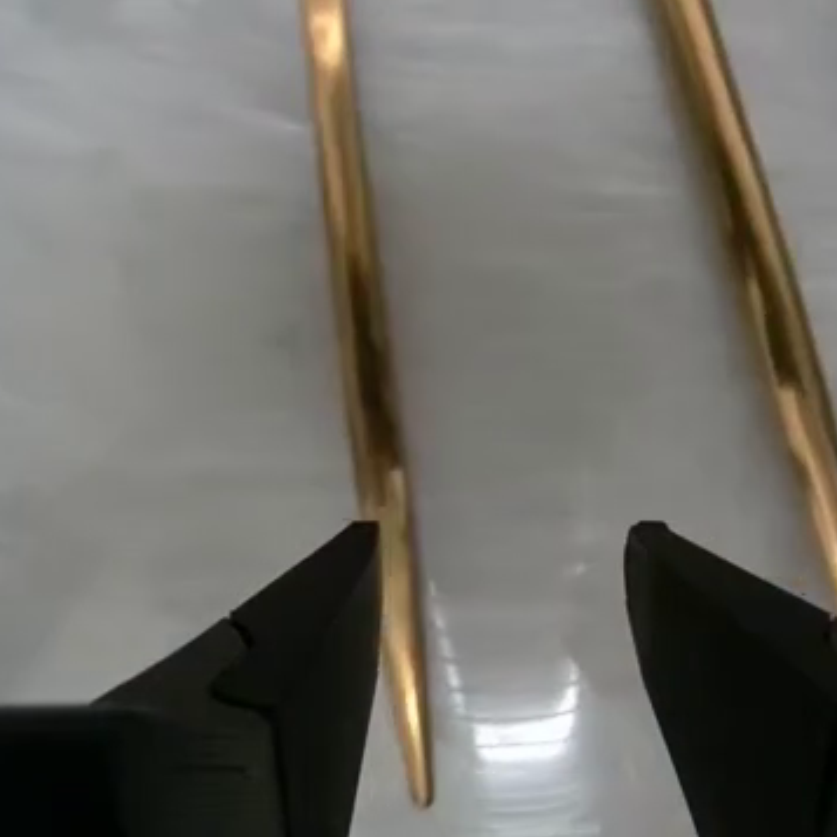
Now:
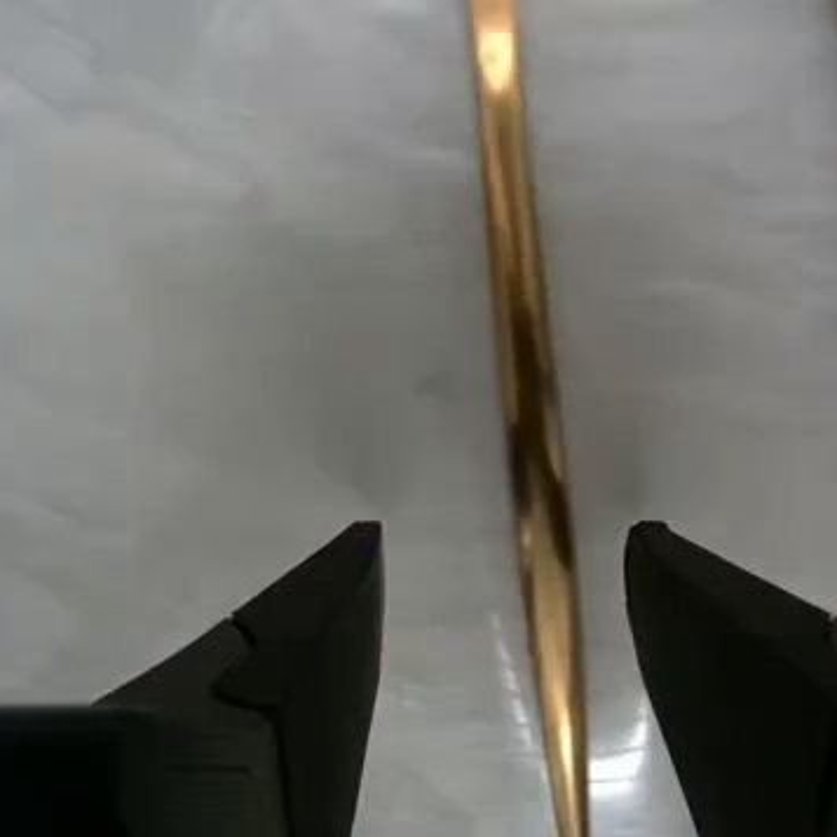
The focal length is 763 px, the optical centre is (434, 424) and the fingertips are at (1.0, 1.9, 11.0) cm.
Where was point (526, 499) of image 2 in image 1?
[375, 451]
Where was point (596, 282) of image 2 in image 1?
[429, 251]
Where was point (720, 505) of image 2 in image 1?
[547, 454]
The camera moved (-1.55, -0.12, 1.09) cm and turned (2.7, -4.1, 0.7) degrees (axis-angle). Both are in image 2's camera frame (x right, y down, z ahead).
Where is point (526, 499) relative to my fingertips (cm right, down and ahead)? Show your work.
In image 1: (375, 451)
Lens distortion: small
Without the rotation = (375, 451) rotated by (-2.7, 4.1, -0.7) degrees = (430, 487)
Shift in x = 430 - 526 = -96 px
Pixels from centre = 430 - 434 = -4 px
Depth = (focal length × move right - pixels from centre × move ahead) / shift = (763 × (-1.55) - (-4) × 1.09) / (-96) = (-1182.65 - (-4.36)) / (-96) = -1178.29 / (-96) = 12.3 cm
Right of the camera = (x - centre x) × depth / focal length = (526 - 434) × 12.3 / 763 = 1.5 cm
Down from the camera = (y - centre y) × depth / focal length = (499 - 424) × 12.3 / 763 = 1.2 cm
From the fingertips = (right, down, depth) - fingertips = (1.5, 1.2, 12.3) - (1.0, 1.9, 11.0) = (0.5, -0.7, 1.3) cm
Between the fingers? no
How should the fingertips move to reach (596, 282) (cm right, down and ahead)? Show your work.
In image 1: (429, 251)
Lens distortion: small
Without the rotation = (429, 251) rotated by (-2.7, 4.1, -0.7) degrees = (482, 288)
Shift in x = 482 - 596 = -114 px
Pixels from centre = 482 - 434 = 48 px
Depth = (focal length × move right - pixels from centre × move ahead) / shift = (763 × (-1.55) - 48 × 1.09) / (-114) = (-1182.65 - 52.32) / (-114) = -1234.97 / (-114) = 10.8 cm
Right of the camera = (x - centre x) × depth / focal length = (596 - 434) × 10.8 / 763 = 2.3 cm
Down from the camera = (y - centre y) × depth / focal length = (282 - 424) × 10.8 / 763 = -2.0 cm
From the fingertips = (right, down, depth) - fingertips = (2.3, -2.0, 10.8) - (1.0, 1.9, 11.0) = (1.3, -3.9, -0.2) cm
Between the fingers? no
